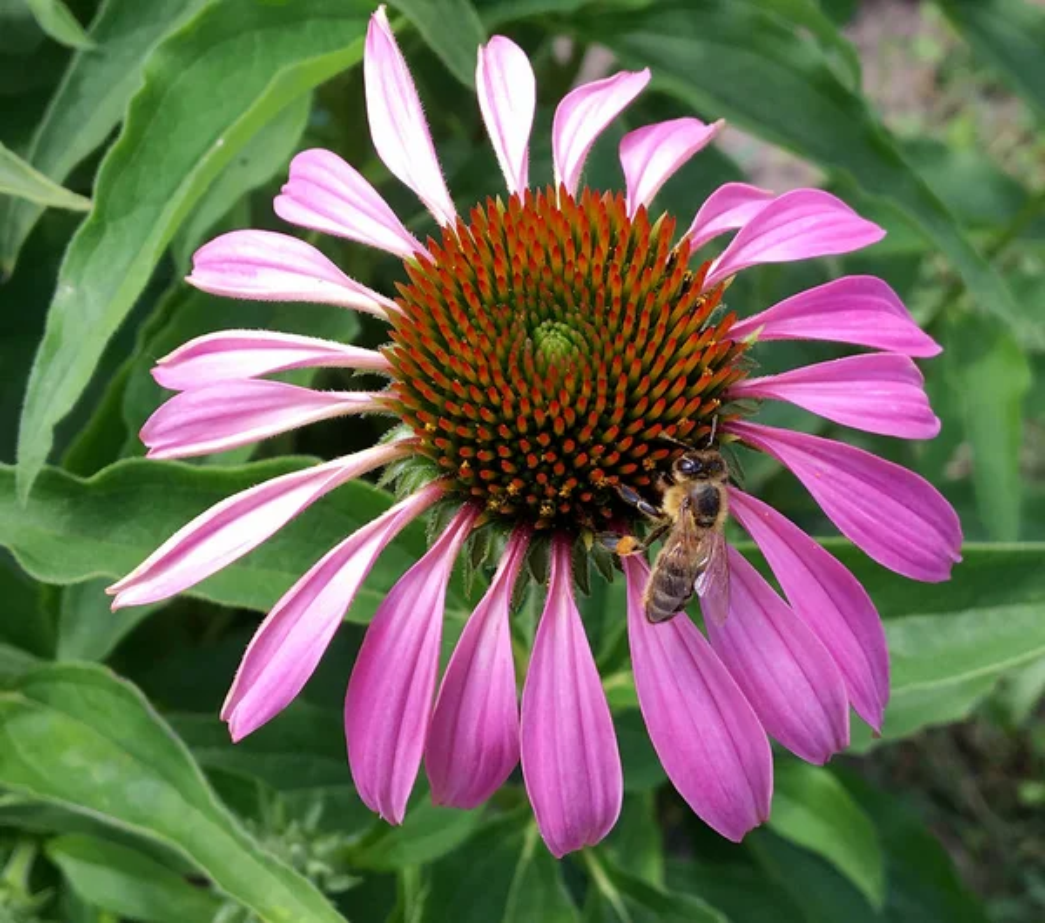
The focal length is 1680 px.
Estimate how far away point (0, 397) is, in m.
0.191
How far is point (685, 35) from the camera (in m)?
0.175
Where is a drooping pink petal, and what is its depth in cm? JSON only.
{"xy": [401, 680], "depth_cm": 13.0}
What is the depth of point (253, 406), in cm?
14.0
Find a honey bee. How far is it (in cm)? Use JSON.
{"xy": [687, 537], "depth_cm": 13.6}
